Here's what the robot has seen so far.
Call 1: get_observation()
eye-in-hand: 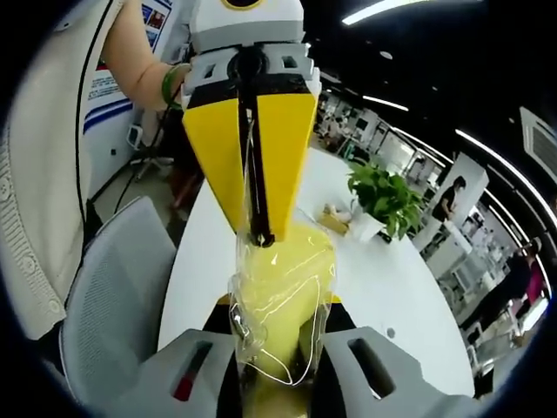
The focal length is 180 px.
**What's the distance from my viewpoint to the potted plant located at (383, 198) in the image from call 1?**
0.55 m

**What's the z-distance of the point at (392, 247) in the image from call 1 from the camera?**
0.78 m

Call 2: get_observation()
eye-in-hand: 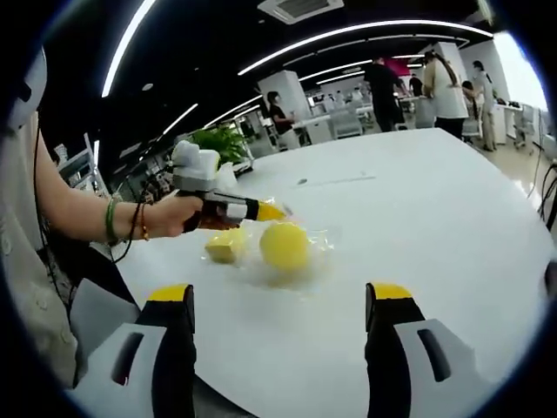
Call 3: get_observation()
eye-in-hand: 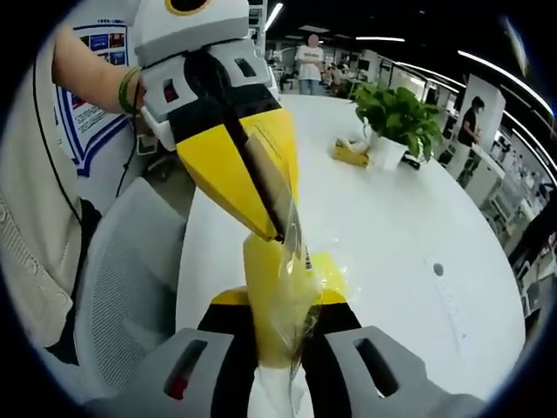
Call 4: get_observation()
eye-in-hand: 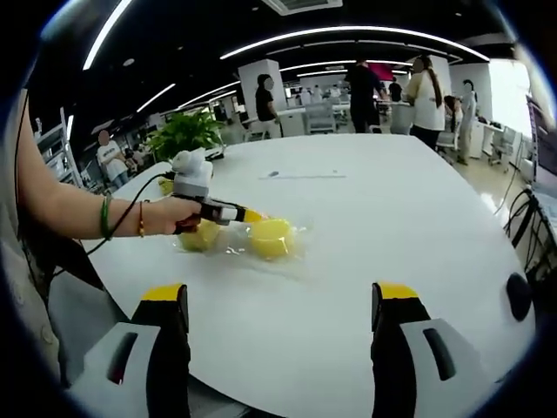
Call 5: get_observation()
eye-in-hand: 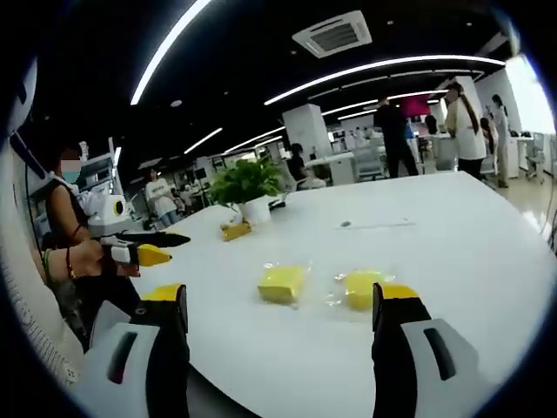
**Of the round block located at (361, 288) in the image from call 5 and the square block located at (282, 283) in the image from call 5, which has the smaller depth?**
the round block

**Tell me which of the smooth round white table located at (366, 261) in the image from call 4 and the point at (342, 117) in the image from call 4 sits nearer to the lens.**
the smooth round white table located at (366, 261) in the image from call 4

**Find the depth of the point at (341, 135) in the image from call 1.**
4.89 m

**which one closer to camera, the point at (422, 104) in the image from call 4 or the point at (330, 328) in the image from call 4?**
the point at (330, 328) in the image from call 4

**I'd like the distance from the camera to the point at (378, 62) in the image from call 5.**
2.50 m

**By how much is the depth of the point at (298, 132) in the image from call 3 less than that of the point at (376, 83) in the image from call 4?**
1.17 m

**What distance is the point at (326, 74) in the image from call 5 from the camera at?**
3.12 m

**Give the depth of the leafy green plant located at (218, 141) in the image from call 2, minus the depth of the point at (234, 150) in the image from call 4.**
-0.36 m

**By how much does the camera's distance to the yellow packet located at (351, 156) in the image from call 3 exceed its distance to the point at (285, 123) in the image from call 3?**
0.52 m

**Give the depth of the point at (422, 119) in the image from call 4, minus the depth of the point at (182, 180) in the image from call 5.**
-4.18 m

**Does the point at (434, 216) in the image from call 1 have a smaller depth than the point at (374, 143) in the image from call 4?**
no

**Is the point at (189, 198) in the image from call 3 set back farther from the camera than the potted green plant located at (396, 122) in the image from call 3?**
yes

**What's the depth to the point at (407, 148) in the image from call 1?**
4.34 m

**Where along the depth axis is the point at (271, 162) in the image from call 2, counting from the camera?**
1.09 m

